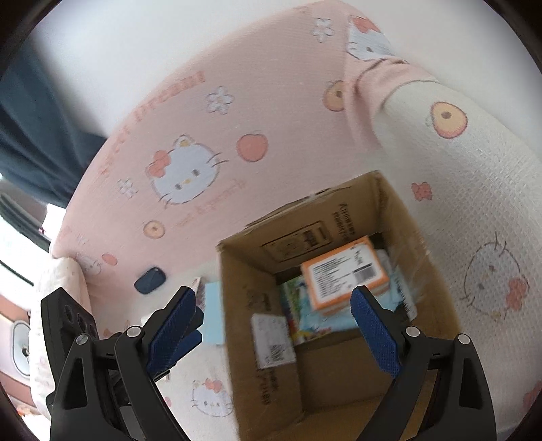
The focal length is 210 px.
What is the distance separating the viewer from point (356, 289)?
108 mm

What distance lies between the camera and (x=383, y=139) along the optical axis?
0.998ft

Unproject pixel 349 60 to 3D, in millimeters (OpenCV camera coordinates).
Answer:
(139, -306, 266)

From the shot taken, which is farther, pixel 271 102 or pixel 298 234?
pixel 271 102

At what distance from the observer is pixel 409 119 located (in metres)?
0.218

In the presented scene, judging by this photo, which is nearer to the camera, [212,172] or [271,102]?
[271,102]

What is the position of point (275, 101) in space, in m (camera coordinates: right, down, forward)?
(0.005, -0.257, 0.365)

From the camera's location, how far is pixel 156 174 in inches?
16.73

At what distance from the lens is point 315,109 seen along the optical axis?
1.248 ft

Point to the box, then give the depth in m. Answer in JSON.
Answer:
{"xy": [248, 314], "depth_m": 0.269}

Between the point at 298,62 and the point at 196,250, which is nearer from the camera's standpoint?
the point at 298,62

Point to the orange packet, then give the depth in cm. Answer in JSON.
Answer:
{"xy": [342, 275], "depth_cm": 26.6}

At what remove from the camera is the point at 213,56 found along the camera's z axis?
0.930 ft

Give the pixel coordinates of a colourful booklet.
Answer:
(298, 305)

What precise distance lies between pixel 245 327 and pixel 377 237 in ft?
0.816

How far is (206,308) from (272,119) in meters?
0.455

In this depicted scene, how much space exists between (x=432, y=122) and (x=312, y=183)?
0.315 m

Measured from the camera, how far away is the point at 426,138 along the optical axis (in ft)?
0.663

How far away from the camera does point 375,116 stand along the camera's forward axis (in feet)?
0.921

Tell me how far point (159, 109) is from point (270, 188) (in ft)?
1.020
